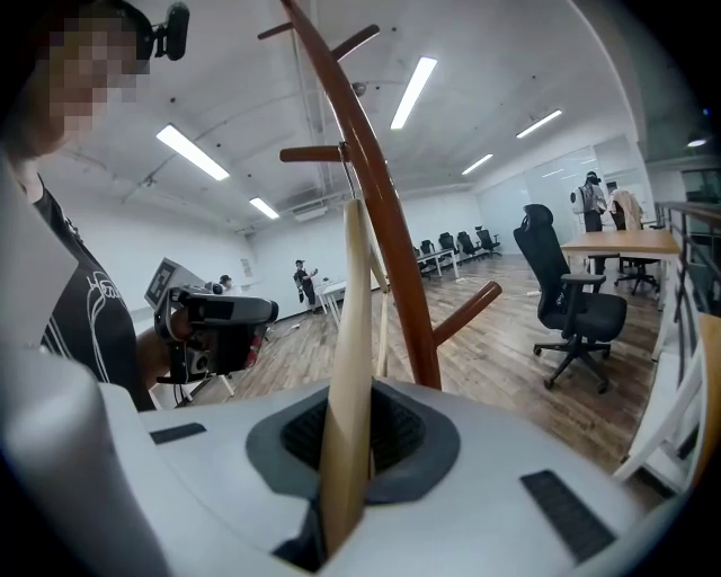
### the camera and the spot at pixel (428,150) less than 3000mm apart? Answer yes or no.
No.

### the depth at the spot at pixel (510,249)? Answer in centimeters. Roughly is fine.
431cm.

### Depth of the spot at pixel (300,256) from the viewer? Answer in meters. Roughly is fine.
4.83m.

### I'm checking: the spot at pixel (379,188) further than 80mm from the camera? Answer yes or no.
Yes.

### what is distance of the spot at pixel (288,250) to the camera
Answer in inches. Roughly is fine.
188in.

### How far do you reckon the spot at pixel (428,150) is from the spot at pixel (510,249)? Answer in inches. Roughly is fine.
154in.

